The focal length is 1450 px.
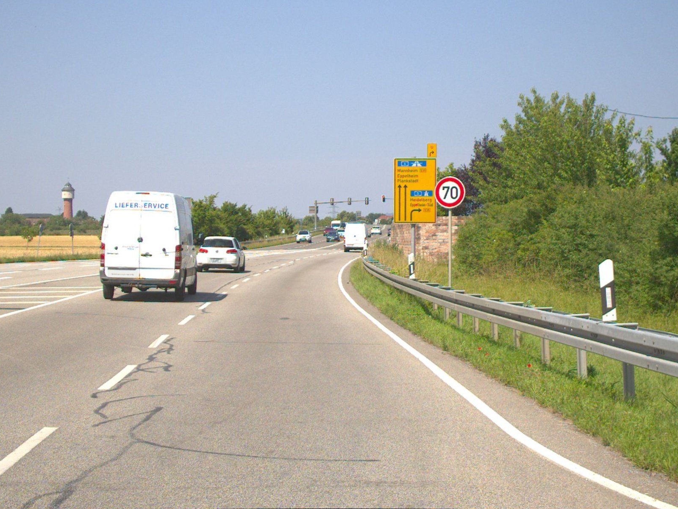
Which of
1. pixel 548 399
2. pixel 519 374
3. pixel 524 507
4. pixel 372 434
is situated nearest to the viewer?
pixel 524 507

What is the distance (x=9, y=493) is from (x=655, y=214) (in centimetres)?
2651

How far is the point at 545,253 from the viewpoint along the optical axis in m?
41.0

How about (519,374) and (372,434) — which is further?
(519,374)

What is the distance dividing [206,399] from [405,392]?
2110mm

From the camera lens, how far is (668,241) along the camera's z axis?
29.1 meters

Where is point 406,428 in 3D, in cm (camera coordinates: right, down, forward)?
(55, 140, 1182)

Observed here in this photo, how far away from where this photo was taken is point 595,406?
42.6ft

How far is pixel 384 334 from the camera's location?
964 inches

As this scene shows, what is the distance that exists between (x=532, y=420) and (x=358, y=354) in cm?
733

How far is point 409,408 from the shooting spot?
13.2 metres

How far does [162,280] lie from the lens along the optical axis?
3380cm

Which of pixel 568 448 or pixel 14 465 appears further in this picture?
pixel 568 448

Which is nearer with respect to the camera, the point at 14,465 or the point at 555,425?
the point at 14,465

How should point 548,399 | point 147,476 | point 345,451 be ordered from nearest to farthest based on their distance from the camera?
point 147,476 < point 345,451 < point 548,399

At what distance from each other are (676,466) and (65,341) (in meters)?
12.8

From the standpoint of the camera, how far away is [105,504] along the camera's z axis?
27.1 ft

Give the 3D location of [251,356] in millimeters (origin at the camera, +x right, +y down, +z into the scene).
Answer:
(-1158, 1332, 19117)

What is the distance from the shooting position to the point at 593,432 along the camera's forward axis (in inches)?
459

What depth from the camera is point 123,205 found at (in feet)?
111

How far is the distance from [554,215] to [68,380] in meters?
27.9

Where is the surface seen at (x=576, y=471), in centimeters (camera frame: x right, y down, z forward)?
(159, 144, 972)

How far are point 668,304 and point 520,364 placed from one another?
1270 cm
